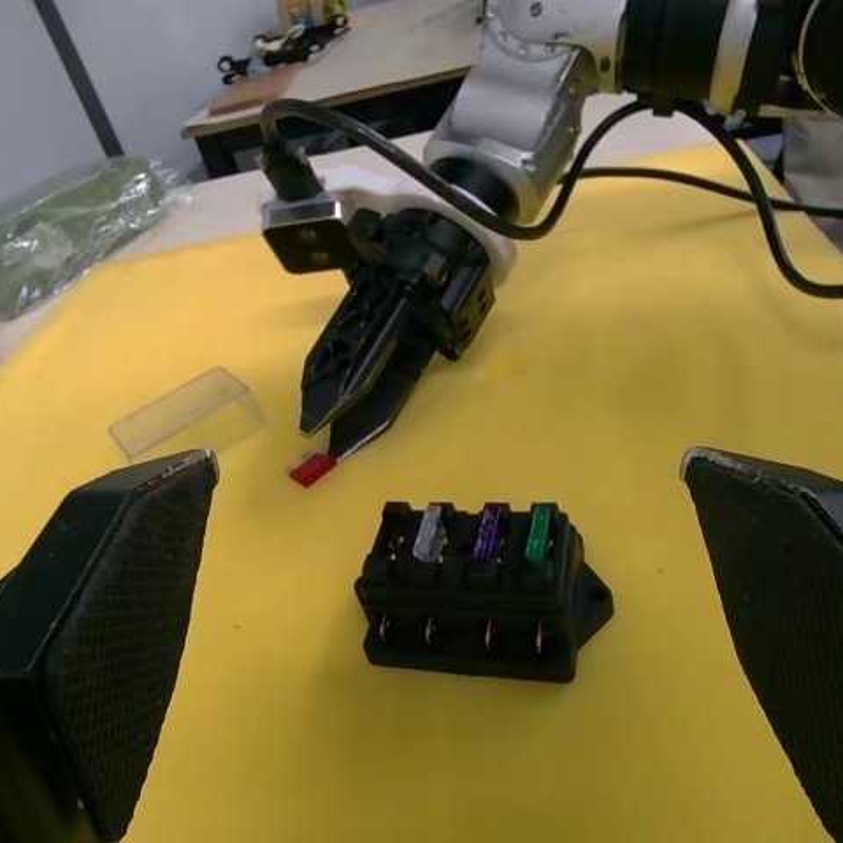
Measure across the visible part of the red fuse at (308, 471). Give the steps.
Actual size ≈ 1.9 cm
Edge pixels: (296, 481), (331, 455)
Size in pixels = √((331 - 296)² + (481 - 455)²) = 44 px
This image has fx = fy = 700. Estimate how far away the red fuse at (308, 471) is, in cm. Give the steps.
Distance = focal length × actual size / size in pixels = 700 × 1.9 / 44 = 30.2 cm
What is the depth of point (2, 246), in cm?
57.9
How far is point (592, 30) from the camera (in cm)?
29.3
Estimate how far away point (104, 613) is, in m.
0.066
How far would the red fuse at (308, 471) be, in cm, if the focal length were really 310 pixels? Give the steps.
Distance = focal length × actual size / size in pixels = 310 × 1.9 / 44 = 13.4 cm
